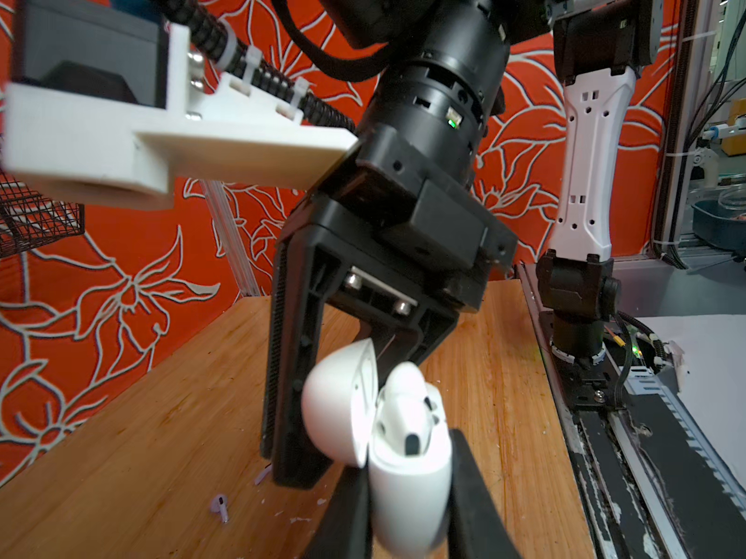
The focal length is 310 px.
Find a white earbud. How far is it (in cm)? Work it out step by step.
Position in the image: (404, 402)
Edges: (401, 455), (412, 363)
Size in the image = √((412 - 401)² + (455 - 363)²) = 93 px
Actual size ≈ 2.3 cm
Distance from the camera = focal length × actual size / size in the image = 310 × 2.3 / 93 = 7.7 cm
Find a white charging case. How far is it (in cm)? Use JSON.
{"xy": [409, 479], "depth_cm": 6.7}
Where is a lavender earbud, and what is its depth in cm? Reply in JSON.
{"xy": [220, 506], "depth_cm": 32.8}
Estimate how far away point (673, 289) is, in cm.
55.3
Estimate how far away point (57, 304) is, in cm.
50.6
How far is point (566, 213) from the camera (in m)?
0.375
